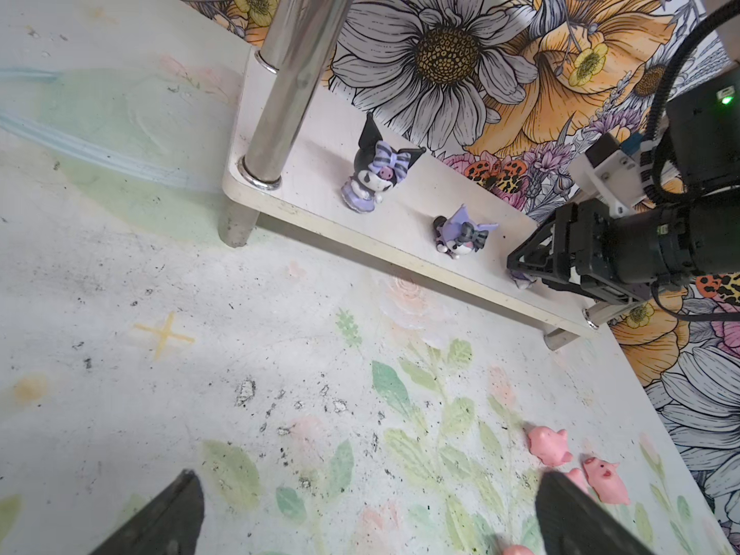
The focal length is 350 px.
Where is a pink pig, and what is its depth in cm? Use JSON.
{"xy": [603, 477], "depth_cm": 38.1}
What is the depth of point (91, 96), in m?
0.276
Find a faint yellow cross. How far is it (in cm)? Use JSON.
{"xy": [164, 333], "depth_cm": 21.5}
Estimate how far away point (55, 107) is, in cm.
25.3
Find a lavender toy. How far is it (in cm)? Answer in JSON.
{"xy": [383, 163], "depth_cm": 24.4}
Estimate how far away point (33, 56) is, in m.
0.264
